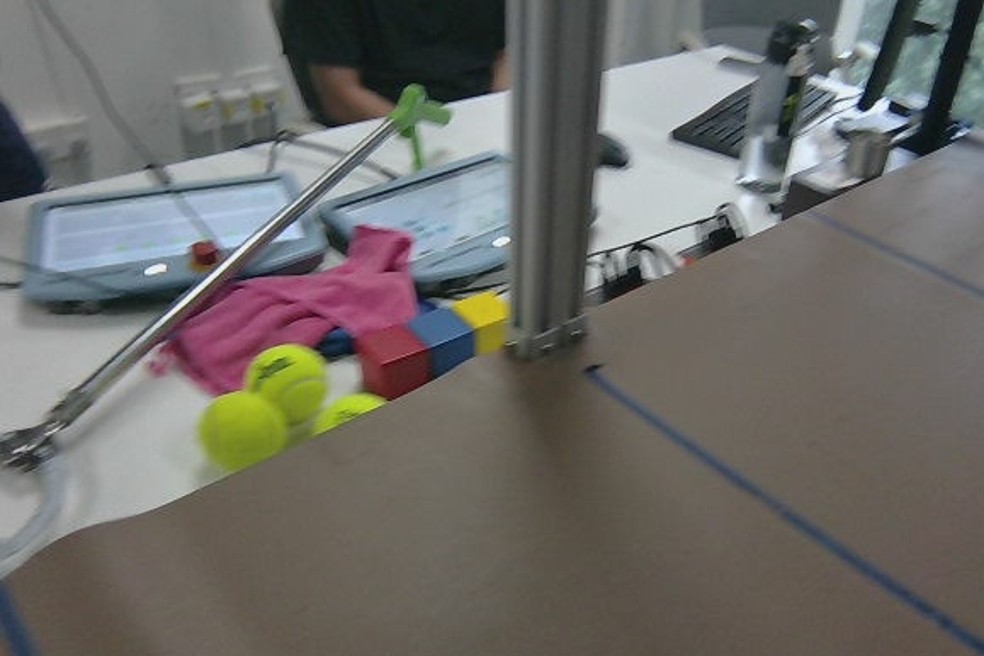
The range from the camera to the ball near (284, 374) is 0.647 m.
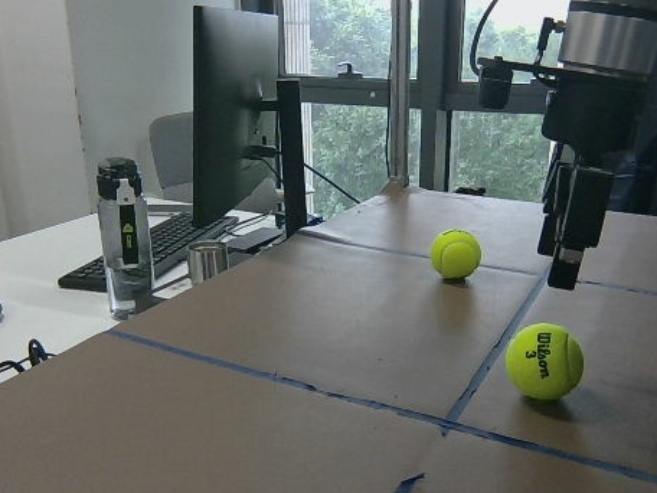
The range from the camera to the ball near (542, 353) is 0.584 m.
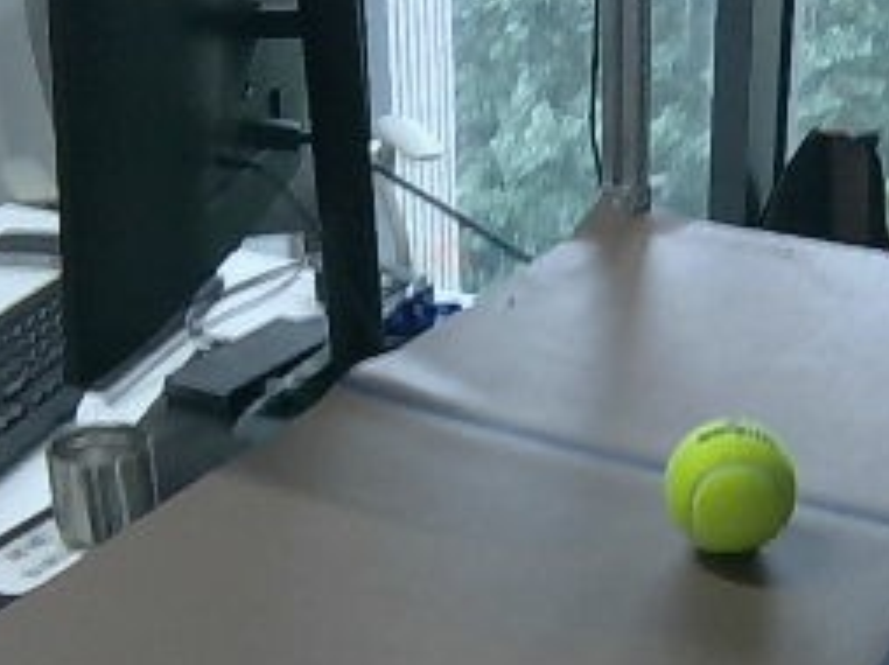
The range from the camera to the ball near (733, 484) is 0.809 m.
